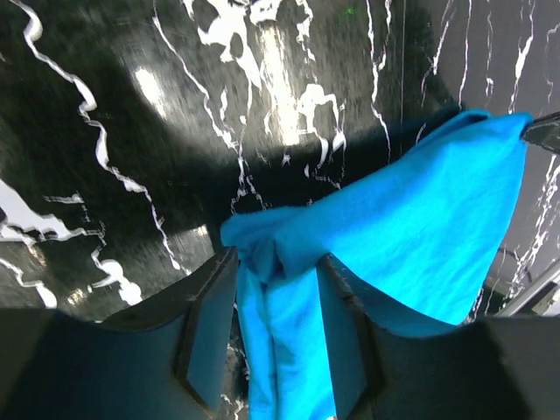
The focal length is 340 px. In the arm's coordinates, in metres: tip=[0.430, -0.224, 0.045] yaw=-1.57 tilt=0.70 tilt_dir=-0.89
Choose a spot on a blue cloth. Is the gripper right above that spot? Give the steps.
Blue cloth: pixel (418, 227)
Going straight down, the gripper lands at: (272, 254)
Error right in the picture ≈ 0.101 m
Error up in the picture ≈ -0.013 m (as if seen from straight overhead; perspective puts the point's pixel above the landing spot)
Picture right, in the arm's axes = (cos(yaw), sin(yaw)) = (cos(-1.57), sin(-1.57)) = (0.001, -1.000)
Picture up, in the arm's axes = (-sin(yaw), cos(yaw)) = (1.000, 0.001)
Move = error right × picture right + error up × picture up = 0.101 × (0.001, -1.000) + (-0.013) × (1.000, 0.001) = (-0.013, -0.101) m
New position = tip + move = (0.430, -0.224) + (-0.013, -0.101) = (0.417, -0.325) m
Length of the move = √((-0.013)² + (-0.101)²) = 0.102 m
Lined up (within 0.02 m)? 0.102 ≥ 0.02, so no
